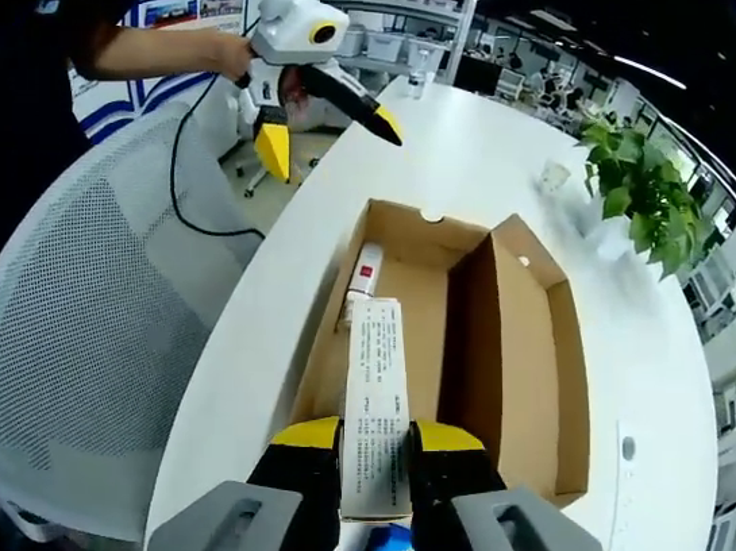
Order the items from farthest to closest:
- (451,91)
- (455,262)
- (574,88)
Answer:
1. (574,88)
2. (451,91)
3. (455,262)

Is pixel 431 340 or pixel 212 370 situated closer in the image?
pixel 212 370

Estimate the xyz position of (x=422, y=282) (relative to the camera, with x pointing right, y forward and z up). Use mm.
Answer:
(70, 367, -10)

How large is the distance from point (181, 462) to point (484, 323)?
13.38 inches

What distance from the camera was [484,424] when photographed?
20.0cm

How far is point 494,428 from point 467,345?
111 millimetres

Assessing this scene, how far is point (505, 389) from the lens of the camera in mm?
201

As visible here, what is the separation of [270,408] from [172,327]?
14.4 cm

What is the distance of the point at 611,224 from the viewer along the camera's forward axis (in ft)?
1.436

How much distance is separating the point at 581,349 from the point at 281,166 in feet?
1.244

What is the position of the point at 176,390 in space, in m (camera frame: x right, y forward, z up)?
(-0.225, 0.258, -0.131)

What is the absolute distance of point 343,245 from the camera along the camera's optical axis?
0.396 metres

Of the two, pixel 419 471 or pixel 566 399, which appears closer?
pixel 419 471

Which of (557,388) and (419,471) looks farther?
(557,388)

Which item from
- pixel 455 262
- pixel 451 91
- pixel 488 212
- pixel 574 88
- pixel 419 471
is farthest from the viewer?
pixel 574 88

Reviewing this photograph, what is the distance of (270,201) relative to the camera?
1.616m

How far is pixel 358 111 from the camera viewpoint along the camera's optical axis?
10.61 inches

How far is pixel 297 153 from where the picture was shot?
1.944 meters

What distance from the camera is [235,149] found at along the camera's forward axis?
6.185 feet

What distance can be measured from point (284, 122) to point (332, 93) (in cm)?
10.6

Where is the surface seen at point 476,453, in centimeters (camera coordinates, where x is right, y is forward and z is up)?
(3.5, 7.4, -5.7)

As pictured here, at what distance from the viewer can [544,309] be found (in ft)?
1.093

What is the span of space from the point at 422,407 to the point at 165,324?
0.288 meters
